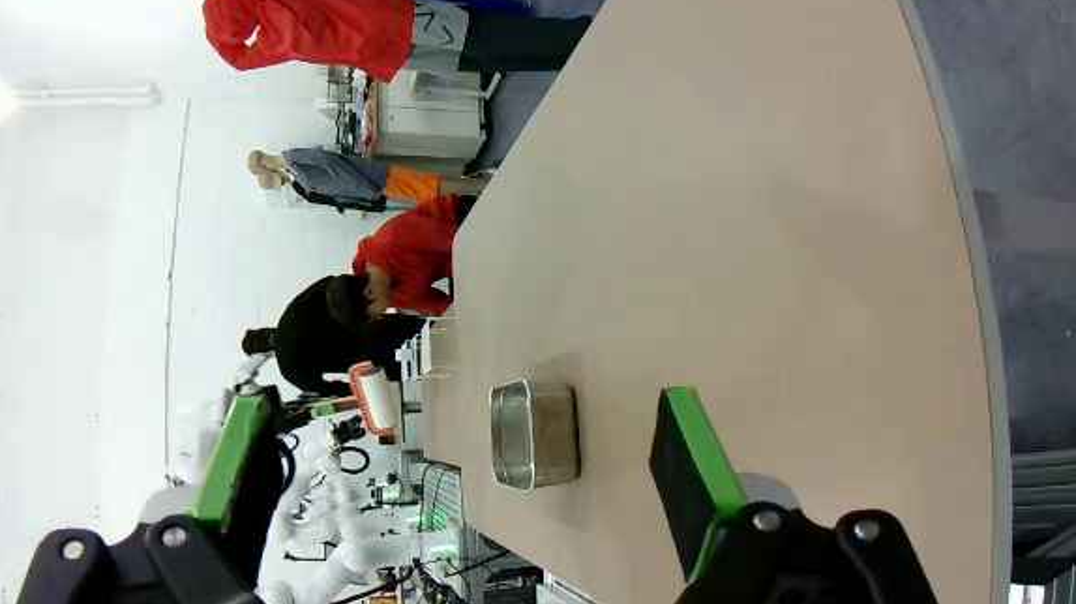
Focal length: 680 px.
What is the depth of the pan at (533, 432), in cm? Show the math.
Actual size: about 12.0 cm
Edges: (531, 379), (537, 489)
Size in the image = sqrt((537 - 531)^2 + (489 - 379)^2) = 110 px
Distance from the camera = focal length * actual size / size in the image = 680 * 12.0 / 110 = 74.2 cm
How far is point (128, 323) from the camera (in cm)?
439.6
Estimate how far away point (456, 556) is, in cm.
207.4
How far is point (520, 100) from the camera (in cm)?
417.1
